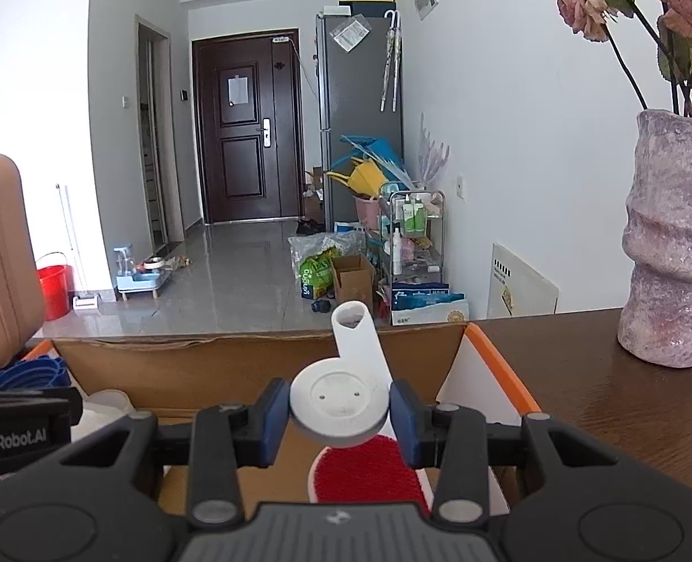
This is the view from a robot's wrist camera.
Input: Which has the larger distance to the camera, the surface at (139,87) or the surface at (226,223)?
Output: the surface at (226,223)
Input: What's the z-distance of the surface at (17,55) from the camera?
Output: about 6.1 ft
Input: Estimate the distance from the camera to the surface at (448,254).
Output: about 6.1 ft
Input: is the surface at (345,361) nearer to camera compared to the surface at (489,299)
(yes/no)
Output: yes
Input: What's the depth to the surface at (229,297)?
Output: about 8.4 ft
